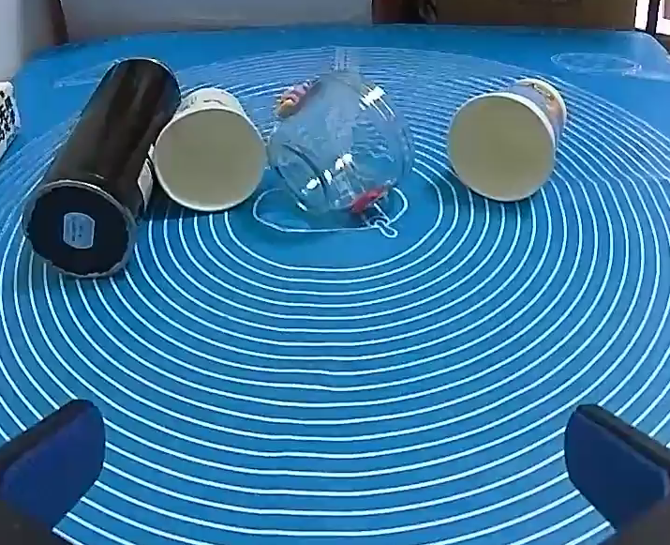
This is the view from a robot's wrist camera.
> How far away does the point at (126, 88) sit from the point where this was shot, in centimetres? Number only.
46
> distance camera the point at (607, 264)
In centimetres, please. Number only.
39
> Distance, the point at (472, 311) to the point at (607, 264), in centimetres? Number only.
9
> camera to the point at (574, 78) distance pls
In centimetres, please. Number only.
59
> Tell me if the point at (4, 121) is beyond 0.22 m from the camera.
Yes
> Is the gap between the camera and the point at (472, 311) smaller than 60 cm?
Yes
